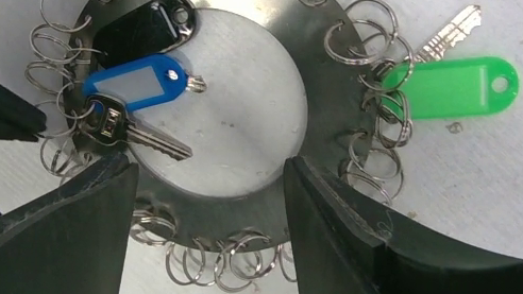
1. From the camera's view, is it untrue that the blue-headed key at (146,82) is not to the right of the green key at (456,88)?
No.
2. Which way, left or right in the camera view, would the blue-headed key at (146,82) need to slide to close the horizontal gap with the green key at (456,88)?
Right.
